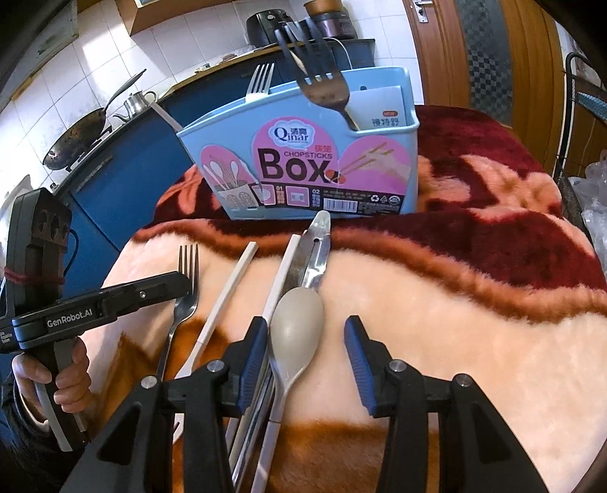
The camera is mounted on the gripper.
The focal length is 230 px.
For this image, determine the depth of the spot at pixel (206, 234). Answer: 0.222 metres
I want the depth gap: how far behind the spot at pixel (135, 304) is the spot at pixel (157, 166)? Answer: 0.443 metres
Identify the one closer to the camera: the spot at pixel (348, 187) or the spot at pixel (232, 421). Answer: the spot at pixel (232, 421)
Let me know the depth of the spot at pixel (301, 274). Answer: 0.150 metres
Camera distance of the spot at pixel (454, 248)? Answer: 0.129 metres
